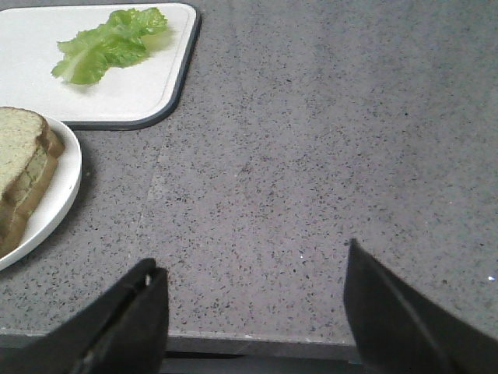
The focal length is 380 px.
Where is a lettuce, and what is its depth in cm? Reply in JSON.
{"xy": [113, 44], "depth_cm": 45.2}
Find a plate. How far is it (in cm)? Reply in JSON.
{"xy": [54, 206], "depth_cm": 32.5}
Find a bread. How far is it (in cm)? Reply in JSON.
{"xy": [32, 148], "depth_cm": 32.3}
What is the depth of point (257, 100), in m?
0.402
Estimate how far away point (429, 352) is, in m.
0.066
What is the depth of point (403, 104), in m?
0.382
